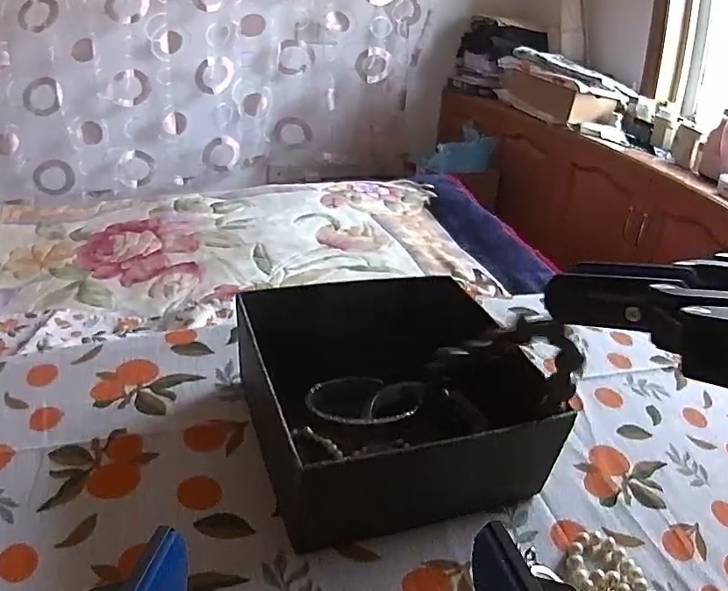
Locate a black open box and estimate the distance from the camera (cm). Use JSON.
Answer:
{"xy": [420, 475], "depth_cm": 20.0}

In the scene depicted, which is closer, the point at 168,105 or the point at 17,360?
the point at 17,360

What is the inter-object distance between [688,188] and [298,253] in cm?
104.9

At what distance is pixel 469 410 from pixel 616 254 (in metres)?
1.459

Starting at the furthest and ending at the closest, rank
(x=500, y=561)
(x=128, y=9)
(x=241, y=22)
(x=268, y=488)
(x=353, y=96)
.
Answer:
(x=353, y=96)
(x=241, y=22)
(x=128, y=9)
(x=268, y=488)
(x=500, y=561)

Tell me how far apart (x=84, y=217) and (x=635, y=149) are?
5.388 ft

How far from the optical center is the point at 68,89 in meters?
1.648

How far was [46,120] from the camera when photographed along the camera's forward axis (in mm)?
1662

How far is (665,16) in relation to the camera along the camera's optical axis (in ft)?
5.186

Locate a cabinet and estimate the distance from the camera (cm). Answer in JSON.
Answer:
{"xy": [612, 195], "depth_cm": 151.5}

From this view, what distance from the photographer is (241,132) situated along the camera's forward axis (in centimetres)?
201.6

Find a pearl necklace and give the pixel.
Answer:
(610,575)

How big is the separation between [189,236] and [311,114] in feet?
3.747

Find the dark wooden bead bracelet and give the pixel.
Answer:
[517,366]

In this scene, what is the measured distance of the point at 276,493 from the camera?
22.6 cm

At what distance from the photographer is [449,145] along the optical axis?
1.884 metres

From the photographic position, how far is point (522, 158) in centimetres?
186.7

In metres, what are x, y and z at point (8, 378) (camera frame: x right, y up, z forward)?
(-0.221, -0.043, 0.281)

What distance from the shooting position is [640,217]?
1.428 metres

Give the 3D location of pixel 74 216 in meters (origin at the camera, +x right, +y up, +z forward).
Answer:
(-0.699, 0.222, 1.187)

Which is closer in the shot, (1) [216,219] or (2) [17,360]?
(2) [17,360]
